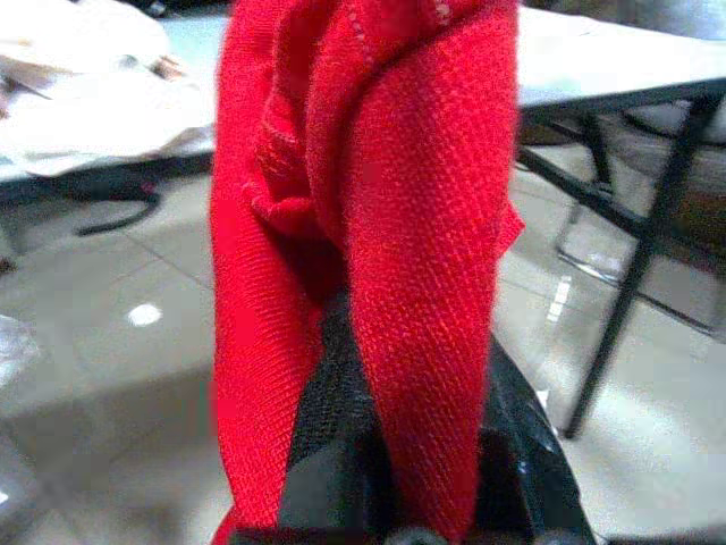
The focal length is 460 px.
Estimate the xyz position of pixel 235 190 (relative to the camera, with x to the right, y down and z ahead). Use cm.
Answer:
(-3.0, -1.9, 10.3)

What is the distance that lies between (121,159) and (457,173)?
0.33 meters

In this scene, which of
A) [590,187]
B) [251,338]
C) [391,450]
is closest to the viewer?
[391,450]

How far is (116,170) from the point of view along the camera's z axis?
324mm

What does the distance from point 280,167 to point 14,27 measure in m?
0.43

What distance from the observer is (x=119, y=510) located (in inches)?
31.79

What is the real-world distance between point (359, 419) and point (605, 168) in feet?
2.55

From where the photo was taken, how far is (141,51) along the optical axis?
0.46 m

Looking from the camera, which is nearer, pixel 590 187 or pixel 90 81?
pixel 90 81

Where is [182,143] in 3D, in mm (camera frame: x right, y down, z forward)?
(-139, -98, 343)

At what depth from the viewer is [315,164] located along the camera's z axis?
0.213 ft

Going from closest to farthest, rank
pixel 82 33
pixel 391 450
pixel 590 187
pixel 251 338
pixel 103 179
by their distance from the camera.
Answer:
pixel 391 450
pixel 251 338
pixel 103 179
pixel 82 33
pixel 590 187

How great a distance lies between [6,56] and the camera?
0.36 m

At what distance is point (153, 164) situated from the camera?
0.33 metres

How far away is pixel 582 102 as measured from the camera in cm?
45.0

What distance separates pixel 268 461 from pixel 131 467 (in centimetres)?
94.8

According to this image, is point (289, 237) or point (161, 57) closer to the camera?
point (289, 237)

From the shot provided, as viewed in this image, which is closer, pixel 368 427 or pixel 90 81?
pixel 368 427

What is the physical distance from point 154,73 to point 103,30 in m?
0.08

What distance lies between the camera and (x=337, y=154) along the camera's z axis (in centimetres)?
6.2

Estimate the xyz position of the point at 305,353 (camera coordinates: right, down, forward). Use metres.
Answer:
(-0.012, 0.015, 0.088)

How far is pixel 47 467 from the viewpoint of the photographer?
2.793ft

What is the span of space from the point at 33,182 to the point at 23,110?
0.12 metres
